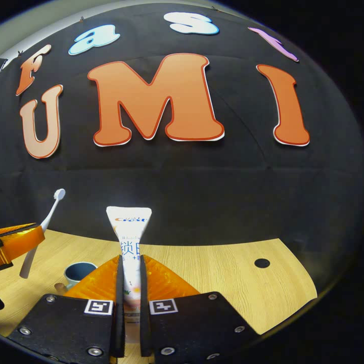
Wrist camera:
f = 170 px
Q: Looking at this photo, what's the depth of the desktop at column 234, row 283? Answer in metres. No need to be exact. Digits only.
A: 0.38
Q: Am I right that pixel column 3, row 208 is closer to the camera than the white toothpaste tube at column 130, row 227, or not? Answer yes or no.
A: No.
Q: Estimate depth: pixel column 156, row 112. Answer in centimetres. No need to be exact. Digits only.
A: 41
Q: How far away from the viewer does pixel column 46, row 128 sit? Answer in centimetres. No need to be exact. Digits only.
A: 43
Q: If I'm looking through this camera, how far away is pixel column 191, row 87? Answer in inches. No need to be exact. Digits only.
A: 15
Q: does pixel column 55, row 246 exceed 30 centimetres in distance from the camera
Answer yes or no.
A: Yes.
